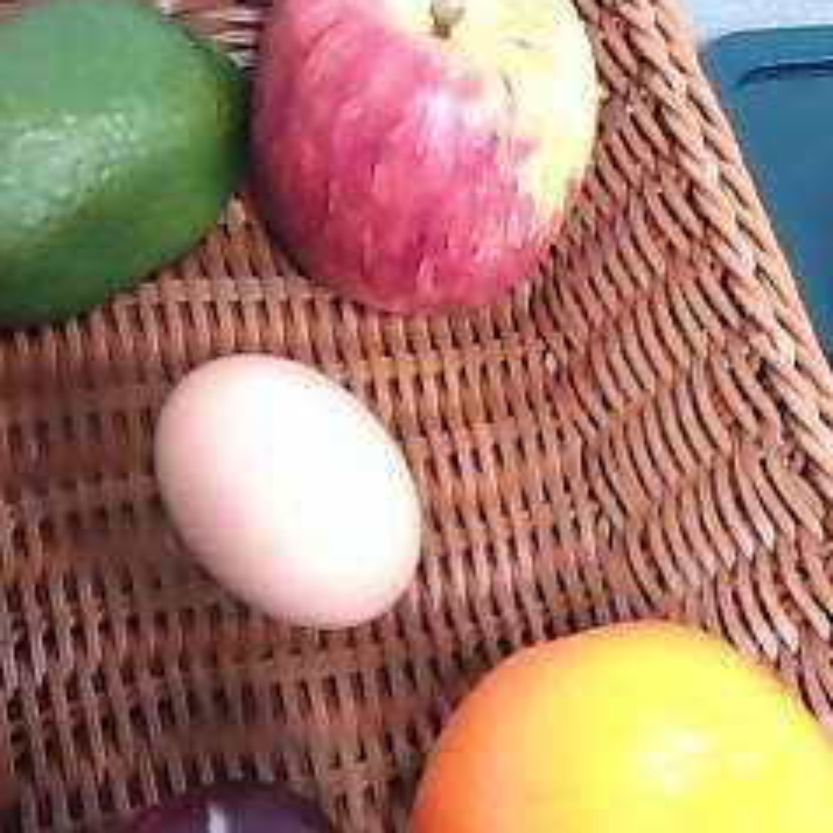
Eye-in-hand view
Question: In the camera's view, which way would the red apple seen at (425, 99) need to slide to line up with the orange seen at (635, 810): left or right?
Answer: right

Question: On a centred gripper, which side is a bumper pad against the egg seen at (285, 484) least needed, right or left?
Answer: right

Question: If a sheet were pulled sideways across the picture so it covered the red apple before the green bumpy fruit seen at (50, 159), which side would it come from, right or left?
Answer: right

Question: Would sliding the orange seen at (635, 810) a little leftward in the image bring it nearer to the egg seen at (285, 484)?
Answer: yes

